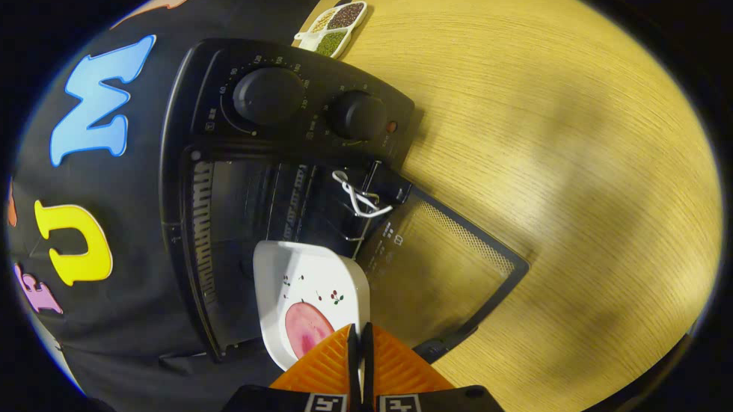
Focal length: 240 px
Question: I'd like to know which is nearer the camera: the wide wooden bench located at <557, 141> or pixel <176, 164>. Reply in plain English.
Answer: Pixel <176, 164>, it seems.

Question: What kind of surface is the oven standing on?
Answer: A light wood-grain tabletop

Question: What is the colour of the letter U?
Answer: Yellow

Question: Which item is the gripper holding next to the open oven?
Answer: A white dish

